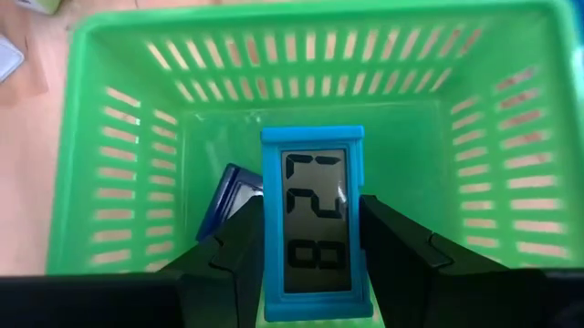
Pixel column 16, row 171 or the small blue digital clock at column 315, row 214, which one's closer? the small blue digital clock at column 315, row 214
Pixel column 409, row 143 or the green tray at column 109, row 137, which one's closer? the green tray at column 109, row 137
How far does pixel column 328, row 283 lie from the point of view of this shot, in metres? 0.095 m
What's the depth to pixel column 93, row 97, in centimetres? 9.4 cm
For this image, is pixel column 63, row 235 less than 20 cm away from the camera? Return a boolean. true
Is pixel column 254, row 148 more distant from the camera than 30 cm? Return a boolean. false
